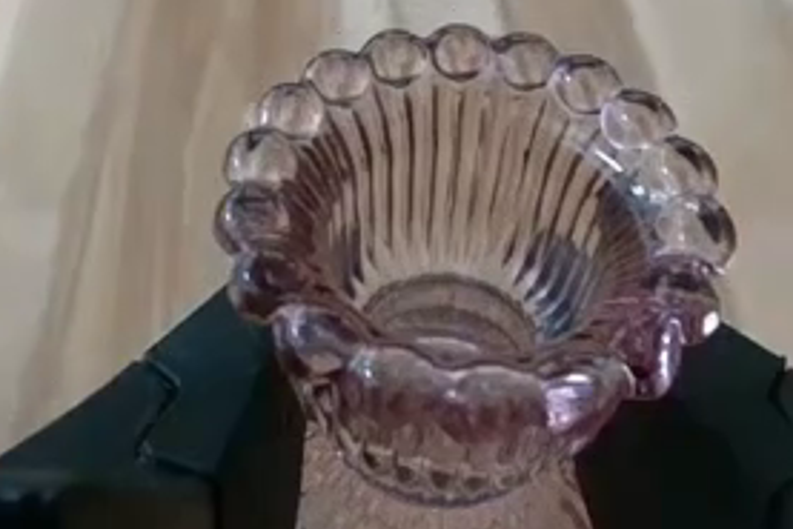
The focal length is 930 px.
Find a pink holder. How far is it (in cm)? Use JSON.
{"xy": [470, 267], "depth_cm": 9.7}
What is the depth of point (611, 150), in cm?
8.3
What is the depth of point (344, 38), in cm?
33.1
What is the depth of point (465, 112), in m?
0.09
